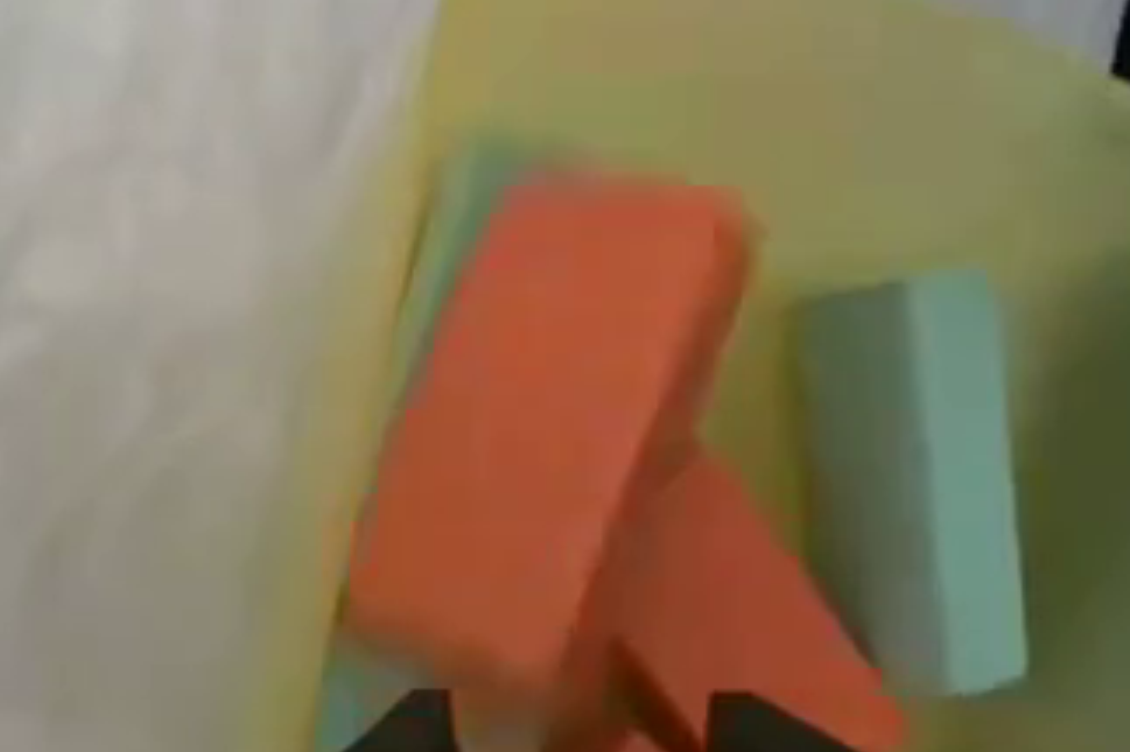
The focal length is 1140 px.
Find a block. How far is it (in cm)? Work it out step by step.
Location: (935, 624)
Opposite edges: (808, 493), (1011, 478)
Size in the image = sqrt((1011 - 808)^2 + (493 - 478)^2) = 204 px
Physical size: about 3.1 cm
Distance from the camera = focal length * physical size / size in the image = 1140 * 3.1 / 204 = 17.3 cm
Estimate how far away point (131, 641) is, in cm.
17.4
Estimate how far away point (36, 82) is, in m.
0.158
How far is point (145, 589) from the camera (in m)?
0.174
